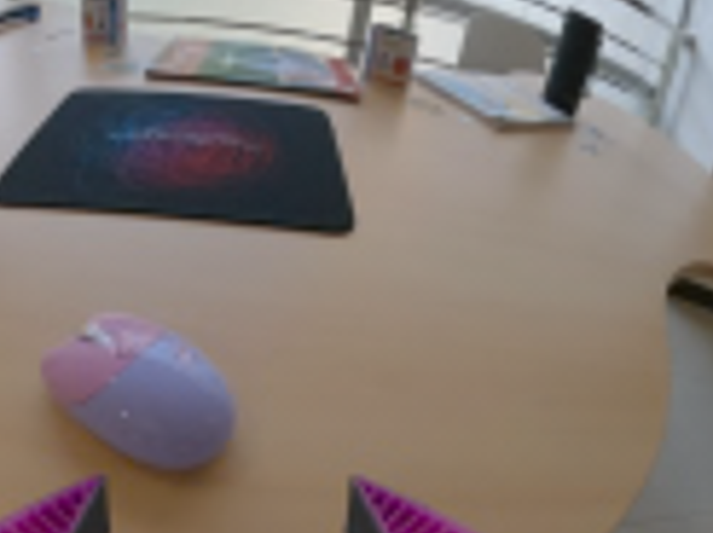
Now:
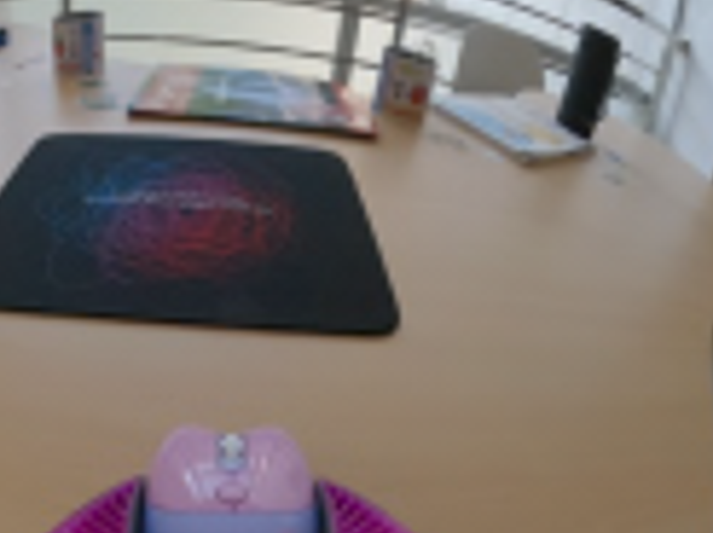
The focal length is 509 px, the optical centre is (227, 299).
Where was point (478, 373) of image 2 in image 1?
[417, 267]
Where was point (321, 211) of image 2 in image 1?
[301, 149]
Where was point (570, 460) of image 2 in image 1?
[497, 339]
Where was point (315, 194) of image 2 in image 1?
[298, 137]
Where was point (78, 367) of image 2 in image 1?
[97, 243]
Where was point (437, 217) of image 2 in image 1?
[402, 160]
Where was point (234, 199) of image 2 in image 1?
[229, 138]
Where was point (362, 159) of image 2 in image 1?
[343, 114]
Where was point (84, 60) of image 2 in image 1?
[109, 32]
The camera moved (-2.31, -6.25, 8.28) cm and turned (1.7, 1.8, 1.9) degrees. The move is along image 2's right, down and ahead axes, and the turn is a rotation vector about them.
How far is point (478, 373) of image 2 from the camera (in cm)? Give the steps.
Same point in image 1: (417, 267)
Lens distortion: too large to triangulate
Depth by eye ≈ 27.9 cm
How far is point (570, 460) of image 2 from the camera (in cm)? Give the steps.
Same point in image 1: (497, 339)
Lens distortion: too large to triangulate
Depth by eye ≈ 23.0 cm
